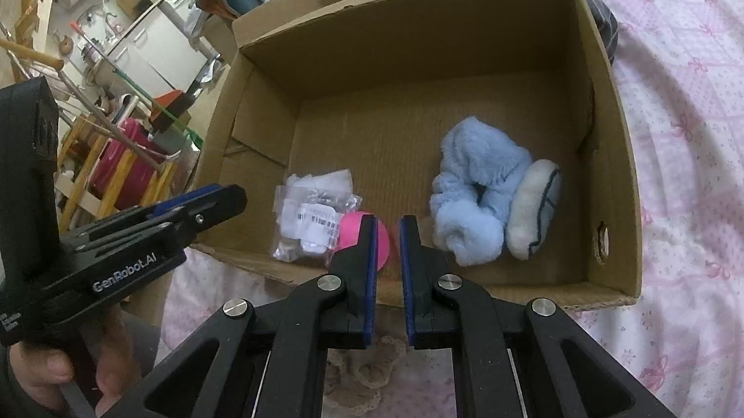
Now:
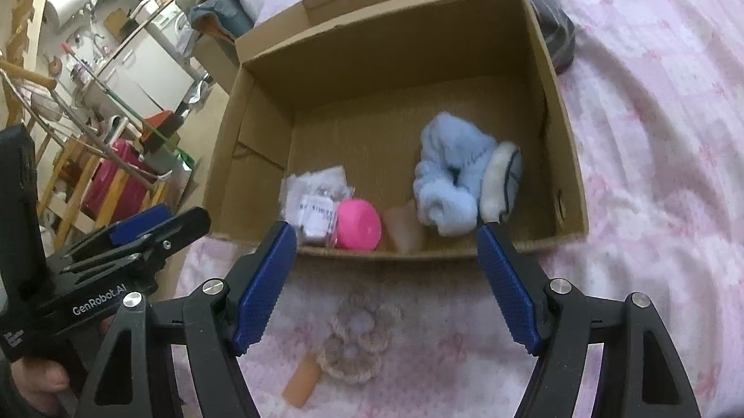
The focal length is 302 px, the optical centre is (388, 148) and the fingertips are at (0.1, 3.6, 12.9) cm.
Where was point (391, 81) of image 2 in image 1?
[409, 73]
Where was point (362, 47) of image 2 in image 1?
[378, 32]
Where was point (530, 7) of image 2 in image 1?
out of view
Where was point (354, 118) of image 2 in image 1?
[365, 114]
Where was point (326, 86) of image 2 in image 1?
[334, 76]
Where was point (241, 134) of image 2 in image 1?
[235, 127]
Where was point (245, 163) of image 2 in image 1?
[239, 161]
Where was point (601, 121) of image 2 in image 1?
[644, 137]
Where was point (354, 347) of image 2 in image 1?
[351, 378]
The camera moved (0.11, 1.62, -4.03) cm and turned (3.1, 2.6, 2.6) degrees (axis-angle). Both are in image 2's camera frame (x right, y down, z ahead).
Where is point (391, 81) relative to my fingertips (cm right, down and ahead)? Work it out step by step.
Same point in image 1: (409, 73)
Lens distortion: small
With the camera's turn undone = (409, 73) rotated by (-3.1, -2.6, -2.6) degrees = (392, 90)
Disparity in y = 90 − 81 = 9 px, too small to triangulate
Estimated depth ≈ 30.8 cm
Right of the camera ≈ 0.3 cm
Down from the camera ≈ -7.0 cm
From the fingertips = (right, down, depth) − fingertips = (0.3, -7.0, 30.8) − (0.1, 3.6, 12.9) = (0.2, -10.6, 17.9) cm
If I closed now, would that point be between the fingertips? no
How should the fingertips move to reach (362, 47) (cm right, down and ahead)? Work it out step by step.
Same point in image 1: (378, 32)
Lens distortion: small
With the camera's turn undone = (378, 32) rotated by (-3.1, -2.6, -2.6) degrees = (360, 51)
Disparity in y = 51 − 47 = 4 px, too small to triangulate
Estimated depth ≈ 26.2 cm
Right of the camera ≈ -2.4 cm
Down from the camera ≈ -9.2 cm
From the fingertips = (right, down, depth) − fingertips = (-2.4, -9.2, 26.2) − (0.1, 3.6, 12.9) = (-2.5, -12.8, 13.3) cm
If I closed now, would that point be between the fingertips? no
